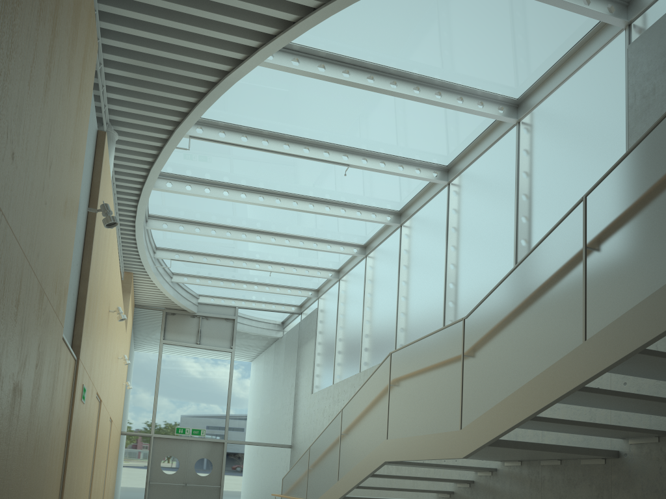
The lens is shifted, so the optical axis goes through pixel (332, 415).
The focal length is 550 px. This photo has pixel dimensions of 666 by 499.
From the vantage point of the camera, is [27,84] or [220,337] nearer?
[27,84]

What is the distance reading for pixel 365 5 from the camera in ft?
18.1

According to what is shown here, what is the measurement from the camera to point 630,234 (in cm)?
325

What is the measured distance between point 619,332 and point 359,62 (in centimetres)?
490

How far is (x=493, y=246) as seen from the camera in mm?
7381

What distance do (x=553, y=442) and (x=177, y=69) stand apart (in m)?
5.54

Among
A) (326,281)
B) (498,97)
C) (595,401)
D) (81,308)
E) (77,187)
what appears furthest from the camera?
(326,281)

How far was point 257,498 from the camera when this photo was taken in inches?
621

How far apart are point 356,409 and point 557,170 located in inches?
144

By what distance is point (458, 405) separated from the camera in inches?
191

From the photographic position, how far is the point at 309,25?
5093 mm

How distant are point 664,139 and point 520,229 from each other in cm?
387

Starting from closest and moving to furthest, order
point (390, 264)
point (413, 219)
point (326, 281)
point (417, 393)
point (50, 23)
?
point (50, 23)
point (417, 393)
point (413, 219)
point (390, 264)
point (326, 281)

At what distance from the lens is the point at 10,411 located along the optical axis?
8.08 feet

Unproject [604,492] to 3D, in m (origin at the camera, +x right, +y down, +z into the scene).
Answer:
(2.55, 0.73, 5.19)

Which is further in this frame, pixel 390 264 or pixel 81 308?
pixel 390 264

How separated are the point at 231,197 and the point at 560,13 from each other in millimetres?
5462

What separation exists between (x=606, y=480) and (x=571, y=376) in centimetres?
209

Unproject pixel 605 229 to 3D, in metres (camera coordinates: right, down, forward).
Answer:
(1.69, -1.16, 3.44)

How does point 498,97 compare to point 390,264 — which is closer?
point 498,97

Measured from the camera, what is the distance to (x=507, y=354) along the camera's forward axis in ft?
14.0

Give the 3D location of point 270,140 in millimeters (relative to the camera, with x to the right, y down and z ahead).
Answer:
(-885, -3879, 7793)

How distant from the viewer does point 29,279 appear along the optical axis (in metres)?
2.57
